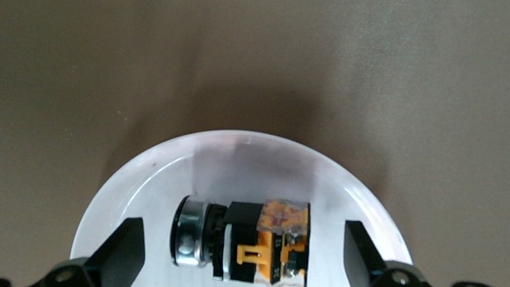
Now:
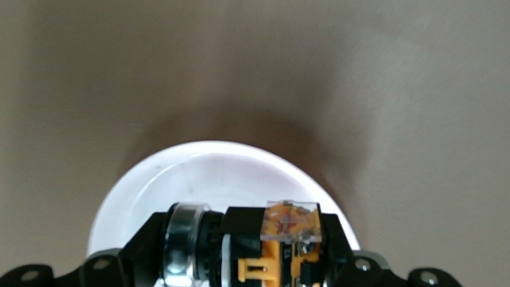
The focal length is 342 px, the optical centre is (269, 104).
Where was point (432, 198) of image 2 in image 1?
[486, 196]
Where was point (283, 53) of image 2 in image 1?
[308, 22]
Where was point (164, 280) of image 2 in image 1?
moved
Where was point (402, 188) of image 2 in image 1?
[451, 185]
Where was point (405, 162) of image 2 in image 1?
[455, 153]
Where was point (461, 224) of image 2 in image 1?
out of view
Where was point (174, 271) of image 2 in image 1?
moved
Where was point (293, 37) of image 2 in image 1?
[321, 2]
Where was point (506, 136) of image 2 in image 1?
out of view
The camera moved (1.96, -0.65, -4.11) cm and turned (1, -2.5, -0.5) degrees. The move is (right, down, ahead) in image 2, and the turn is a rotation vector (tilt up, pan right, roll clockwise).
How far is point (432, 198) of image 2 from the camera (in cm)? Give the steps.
Same point in image 1: (486, 196)
Lens distortion: small
Corrected for the turn = (486, 196) rotated by (-1, 2.5, 0.5) degrees = (508, 207)
Shift in x = 508 − 432 = 76 px
Pixels from centre = 508 − 269 = 239 px
Depth = (focal length × move right − pixels from centre × move ahead) ÷ shift = (342 × 1.96 − 239 × (-4.11)) ÷ 76 = (670.32 − (-982.29)) ÷ 76 = 1652.61 ÷ 76 = 21.7 cm
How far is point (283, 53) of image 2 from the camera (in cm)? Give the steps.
Same point in image 1: (308, 22)
Lens distortion: small
Corrected for the turn = (308, 22) rotated by (-1, 2.5, 0.5) degrees = (324, 28)
Shift in x = 324 − 283 = 41 px
Pixels from centre = 324 − 269 = 55 px
Depth = (focal length × move right − pixels from centre × move ahead) ÷ shift = (342 × 1.96 − 55 × (-4.11)) ÷ 41 = (670.32 − (-226.05)) ÷ 41 = 896.37 ÷ 41 = 21.9 cm
